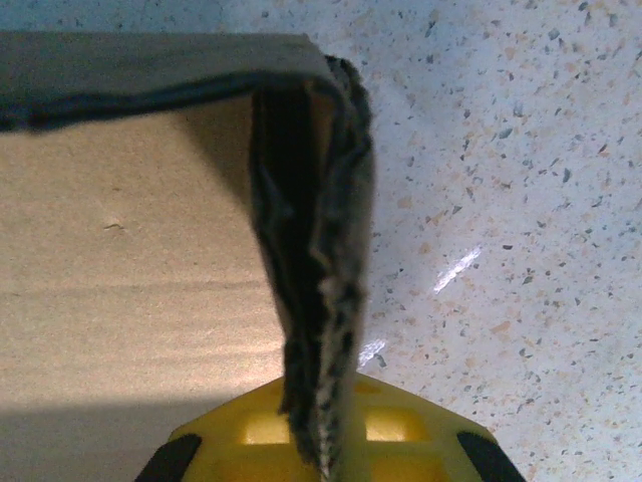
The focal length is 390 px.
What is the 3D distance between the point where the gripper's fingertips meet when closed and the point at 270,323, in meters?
0.045

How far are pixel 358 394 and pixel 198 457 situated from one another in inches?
1.29

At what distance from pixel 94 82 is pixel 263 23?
0.047m

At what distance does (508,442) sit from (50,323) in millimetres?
177

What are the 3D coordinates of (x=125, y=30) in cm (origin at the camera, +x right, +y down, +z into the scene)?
(-5.1, -5.5, 10.0)

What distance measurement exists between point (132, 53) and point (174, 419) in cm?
12.0

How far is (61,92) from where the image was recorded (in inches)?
4.05

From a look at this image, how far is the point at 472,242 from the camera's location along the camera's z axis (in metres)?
0.129

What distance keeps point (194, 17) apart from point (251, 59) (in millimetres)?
18

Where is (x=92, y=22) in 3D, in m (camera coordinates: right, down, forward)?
(-0.058, -0.057, 0.099)

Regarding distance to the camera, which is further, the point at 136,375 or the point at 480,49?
the point at 136,375

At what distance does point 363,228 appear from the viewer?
4.89 inches

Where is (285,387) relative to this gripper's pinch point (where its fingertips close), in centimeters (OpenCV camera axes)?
(-0.9, -0.6, -1.3)

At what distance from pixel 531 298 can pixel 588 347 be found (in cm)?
3.5

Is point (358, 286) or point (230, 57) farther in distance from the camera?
point (358, 286)

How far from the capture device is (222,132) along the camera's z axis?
10.9 cm

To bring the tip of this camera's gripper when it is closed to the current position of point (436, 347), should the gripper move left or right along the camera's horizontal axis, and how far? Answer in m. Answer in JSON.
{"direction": "right", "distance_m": 0.040}

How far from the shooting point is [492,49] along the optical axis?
0.362 feet

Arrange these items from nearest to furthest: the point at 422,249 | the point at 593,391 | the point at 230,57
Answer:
the point at 230,57, the point at 422,249, the point at 593,391

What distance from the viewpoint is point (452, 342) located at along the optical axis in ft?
0.464

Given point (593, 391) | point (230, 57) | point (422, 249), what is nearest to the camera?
point (230, 57)

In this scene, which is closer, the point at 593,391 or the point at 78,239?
the point at 78,239

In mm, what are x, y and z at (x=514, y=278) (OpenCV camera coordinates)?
(66, 12, 135)

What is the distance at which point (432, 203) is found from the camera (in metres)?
0.124

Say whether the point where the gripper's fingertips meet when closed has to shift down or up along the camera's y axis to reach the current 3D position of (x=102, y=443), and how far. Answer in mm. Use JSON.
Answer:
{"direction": "down", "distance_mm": 38}

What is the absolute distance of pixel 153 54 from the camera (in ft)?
0.335

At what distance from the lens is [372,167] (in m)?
0.118
